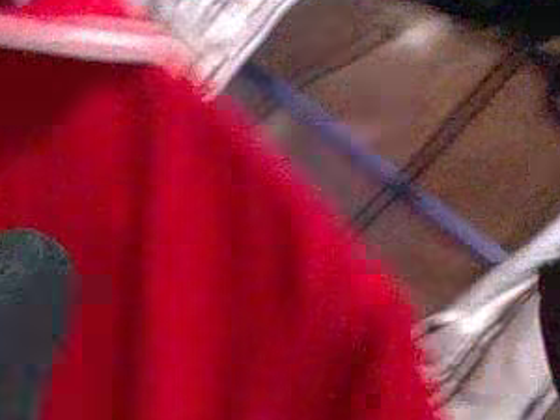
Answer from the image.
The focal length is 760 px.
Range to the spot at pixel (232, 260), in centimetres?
~25.8 centimetres.
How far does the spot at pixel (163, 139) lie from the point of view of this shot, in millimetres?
~256 millimetres.
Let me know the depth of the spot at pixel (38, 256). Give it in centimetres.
~8.8 centimetres.
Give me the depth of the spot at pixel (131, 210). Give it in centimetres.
~26.5 centimetres.
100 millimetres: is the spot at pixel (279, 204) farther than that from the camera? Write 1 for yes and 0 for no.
1
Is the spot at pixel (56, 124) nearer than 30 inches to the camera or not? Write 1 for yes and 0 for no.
1
